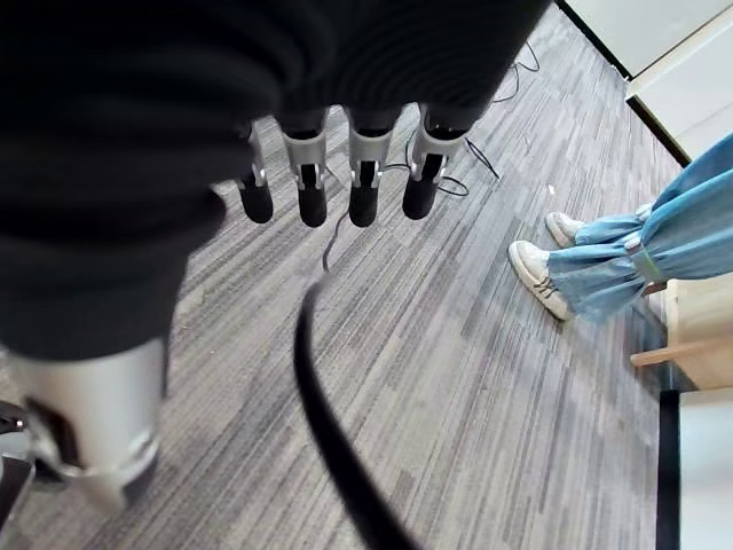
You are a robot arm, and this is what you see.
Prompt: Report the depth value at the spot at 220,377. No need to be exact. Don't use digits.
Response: Fifty-three centimetres.

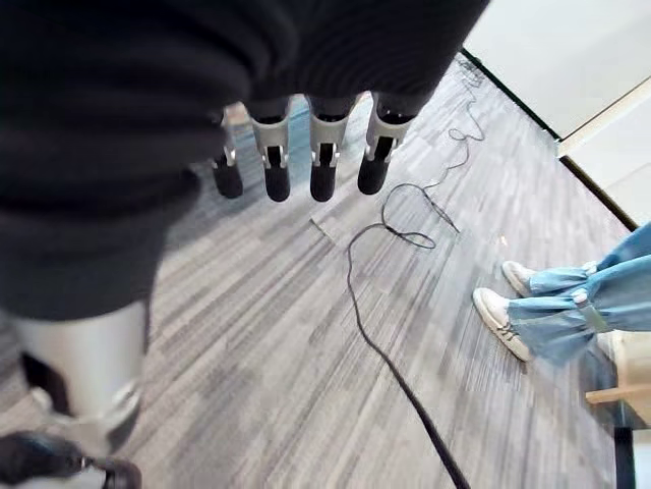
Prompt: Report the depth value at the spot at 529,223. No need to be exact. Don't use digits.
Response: One hundred sixty centimetres.

